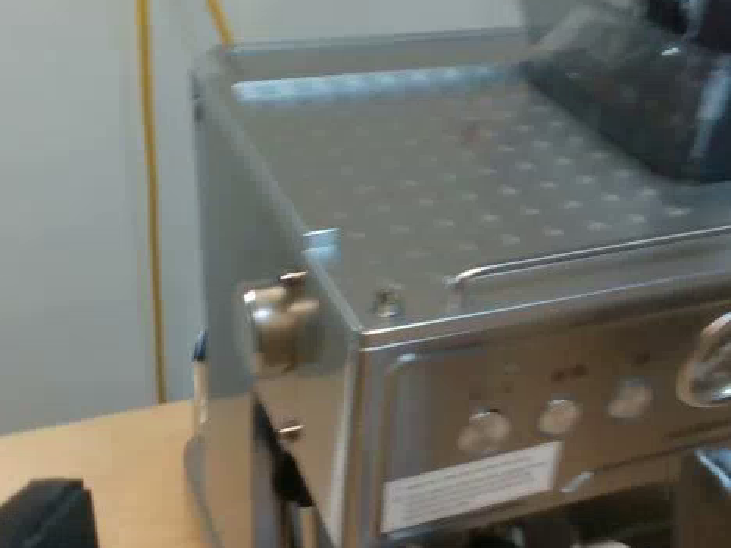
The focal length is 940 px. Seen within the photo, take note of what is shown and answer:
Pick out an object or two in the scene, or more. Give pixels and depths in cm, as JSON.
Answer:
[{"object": "espresso machine", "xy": [469, 238], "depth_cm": 34.2}, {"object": "side knob", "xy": [278, 323], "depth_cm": 35.3}, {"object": "bean hopper", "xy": [688, 50], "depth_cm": 37.9}]

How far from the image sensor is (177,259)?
1.069 m

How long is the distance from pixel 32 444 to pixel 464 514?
45.9 cm

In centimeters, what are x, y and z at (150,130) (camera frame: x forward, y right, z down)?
(99.1, -22.2, -14.9)

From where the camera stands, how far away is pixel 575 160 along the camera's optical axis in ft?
1.343

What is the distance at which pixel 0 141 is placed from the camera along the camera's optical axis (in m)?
0.933

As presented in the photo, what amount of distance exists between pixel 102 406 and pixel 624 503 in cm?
72.0

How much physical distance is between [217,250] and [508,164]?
0.483 ft

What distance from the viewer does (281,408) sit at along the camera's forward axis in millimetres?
387

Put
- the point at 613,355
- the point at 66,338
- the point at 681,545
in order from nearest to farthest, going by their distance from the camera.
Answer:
the point at 681,545 < the point at 613,355 < the point at 66,338

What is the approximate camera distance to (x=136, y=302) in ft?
3.521

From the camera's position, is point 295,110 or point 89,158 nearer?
point 295,110

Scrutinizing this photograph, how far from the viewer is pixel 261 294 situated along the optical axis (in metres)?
0.365

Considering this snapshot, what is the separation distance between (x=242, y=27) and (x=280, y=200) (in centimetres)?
69.9

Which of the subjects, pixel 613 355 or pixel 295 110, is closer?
pixel 613 355

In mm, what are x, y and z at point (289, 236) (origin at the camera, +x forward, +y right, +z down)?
(343, -27, -14)

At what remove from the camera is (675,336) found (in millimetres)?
338

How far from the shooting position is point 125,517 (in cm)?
64.5
